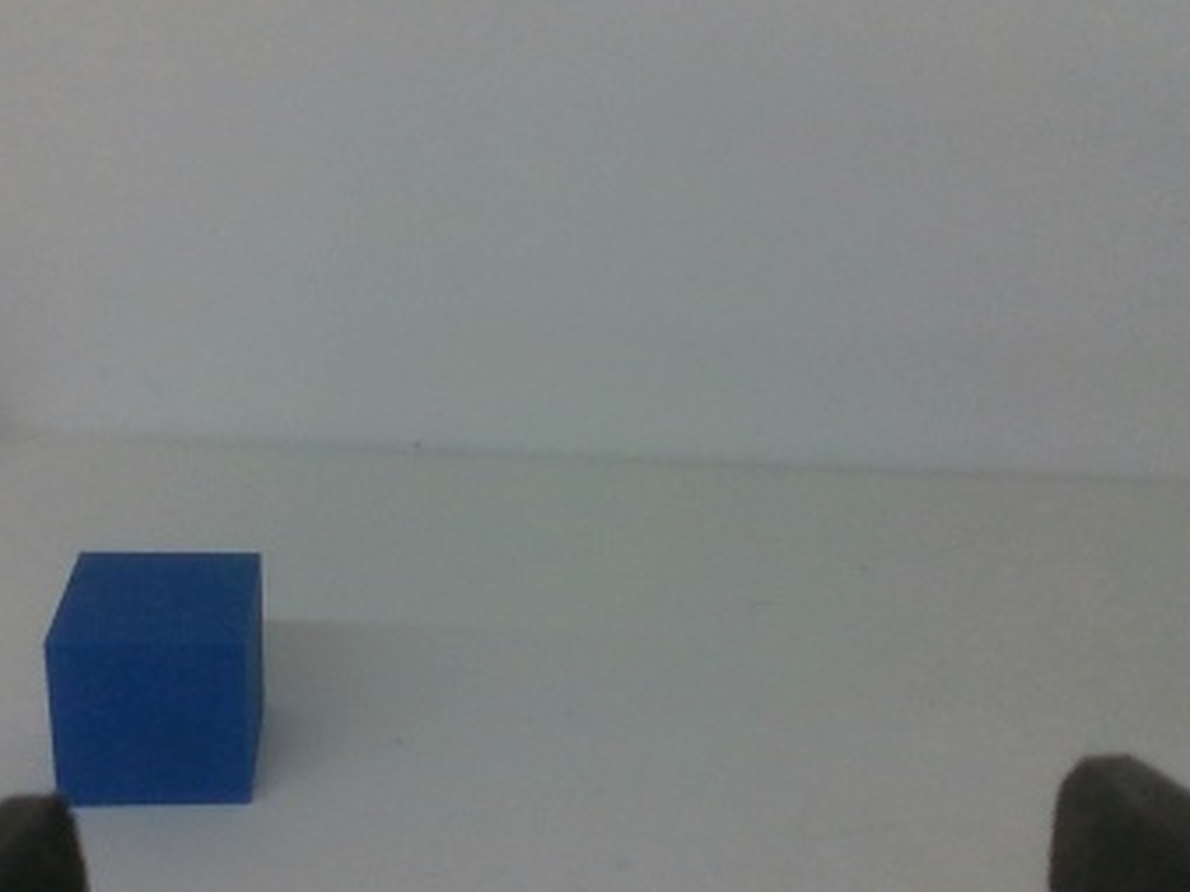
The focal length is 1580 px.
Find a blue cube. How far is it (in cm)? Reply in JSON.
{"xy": [155, 631], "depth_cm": 41.8}
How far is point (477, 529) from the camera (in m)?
0.61
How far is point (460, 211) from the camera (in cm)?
61.5
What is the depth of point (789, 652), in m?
0.53
